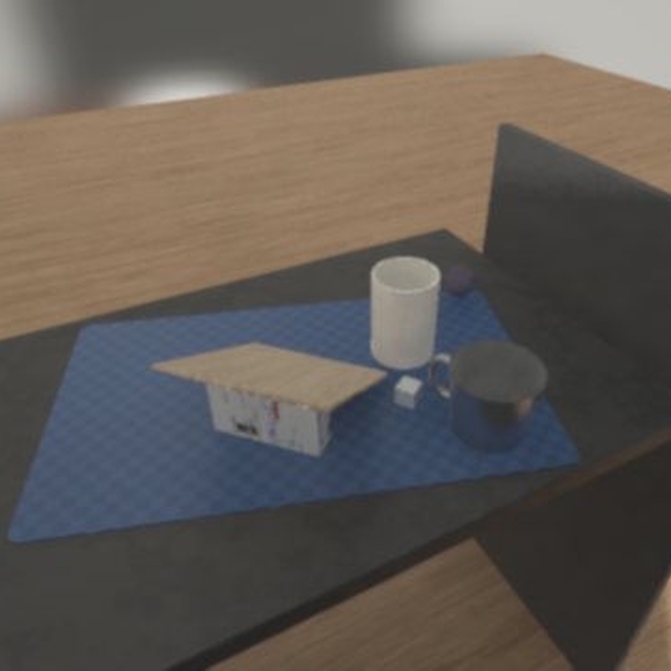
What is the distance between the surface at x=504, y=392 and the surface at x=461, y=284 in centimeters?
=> 21.3
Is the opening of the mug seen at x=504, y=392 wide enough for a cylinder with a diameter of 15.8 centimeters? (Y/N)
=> N
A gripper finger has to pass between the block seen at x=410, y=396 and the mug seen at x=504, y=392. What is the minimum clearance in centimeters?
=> 1.2
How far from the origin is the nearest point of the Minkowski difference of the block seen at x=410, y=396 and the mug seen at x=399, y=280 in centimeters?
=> 3.9
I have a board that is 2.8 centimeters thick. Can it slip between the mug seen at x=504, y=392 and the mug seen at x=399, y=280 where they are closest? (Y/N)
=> Y
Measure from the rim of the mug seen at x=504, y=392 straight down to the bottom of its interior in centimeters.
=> 7.5
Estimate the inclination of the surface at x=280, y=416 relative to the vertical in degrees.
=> 0
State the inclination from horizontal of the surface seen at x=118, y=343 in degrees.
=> 0
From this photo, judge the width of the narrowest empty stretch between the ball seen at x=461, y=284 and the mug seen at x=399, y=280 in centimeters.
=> 7.9
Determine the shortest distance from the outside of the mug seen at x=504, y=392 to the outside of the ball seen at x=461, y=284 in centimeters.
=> 19.9
